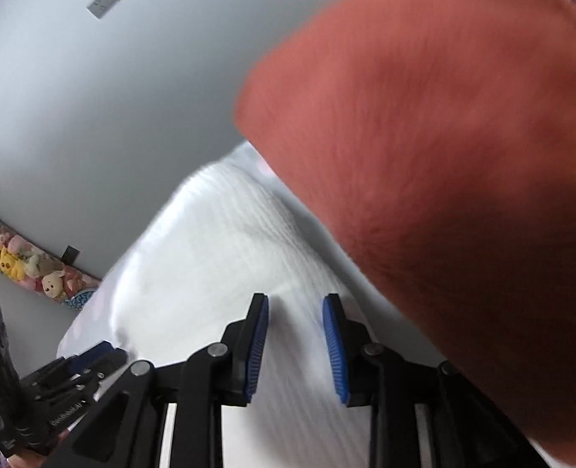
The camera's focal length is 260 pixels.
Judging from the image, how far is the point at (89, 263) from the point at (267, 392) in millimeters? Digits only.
1833

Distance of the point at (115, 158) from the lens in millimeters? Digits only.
985

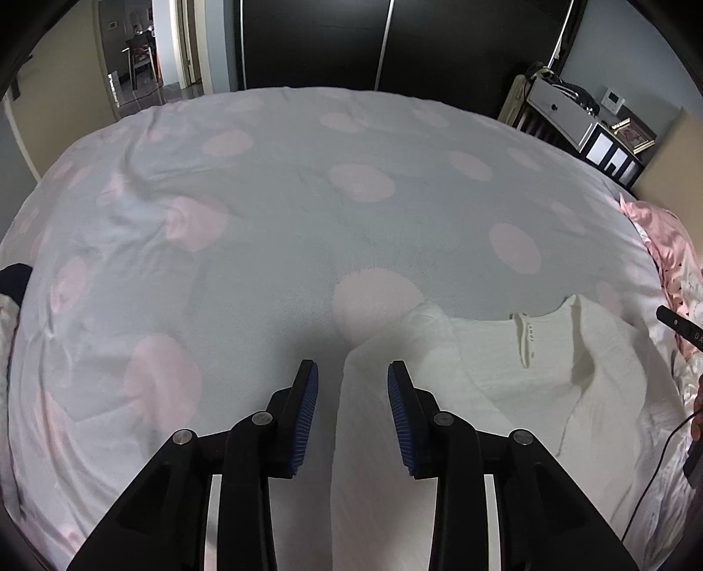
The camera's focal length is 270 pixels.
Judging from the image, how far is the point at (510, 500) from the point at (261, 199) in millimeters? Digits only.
284

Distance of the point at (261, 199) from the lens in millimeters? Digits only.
247

